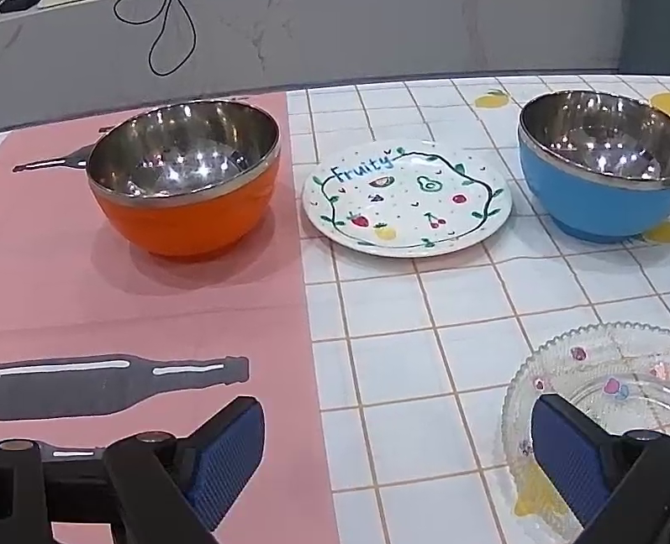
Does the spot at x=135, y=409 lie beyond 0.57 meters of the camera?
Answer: nope
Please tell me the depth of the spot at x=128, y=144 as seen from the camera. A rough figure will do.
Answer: around 0.42 meters
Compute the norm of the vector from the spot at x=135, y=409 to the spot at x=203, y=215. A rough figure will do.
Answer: around 0.12 meters
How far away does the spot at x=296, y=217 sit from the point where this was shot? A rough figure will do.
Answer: around 0.45 meters
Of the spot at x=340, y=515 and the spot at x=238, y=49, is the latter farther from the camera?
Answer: yep
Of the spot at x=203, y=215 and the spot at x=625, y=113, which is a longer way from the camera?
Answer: the spot at x=625, y=113
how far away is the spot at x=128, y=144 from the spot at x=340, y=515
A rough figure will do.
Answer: around 0.29 meters
